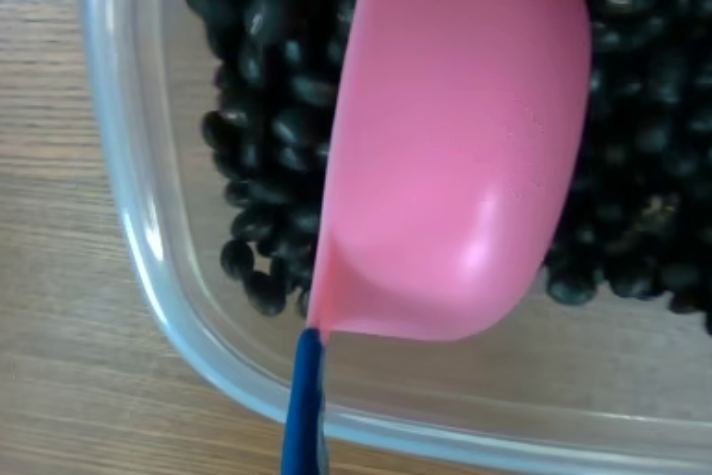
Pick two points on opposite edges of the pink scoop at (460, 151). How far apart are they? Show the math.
True span ≈ 4.0 cm
Opposite edges: (334, 135), (574, 166)
Span in pixels = √((574 − 334)² + (166 − 135)²) = 242 px
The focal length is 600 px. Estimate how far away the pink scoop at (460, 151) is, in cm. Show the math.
Distance from the camera = focal length × true span ÷ span in pixels = 600 × 4.0 ÷ 242 = 9.9 cm
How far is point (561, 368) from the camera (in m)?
0.195
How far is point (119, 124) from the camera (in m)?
0.098
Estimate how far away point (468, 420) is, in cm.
21.6
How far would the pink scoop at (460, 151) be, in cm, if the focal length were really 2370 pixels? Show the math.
Distance from the camera = focal length × true span ÷ span in pixels = 2370 × 4.0 ÷ 242 = 39.2 cm
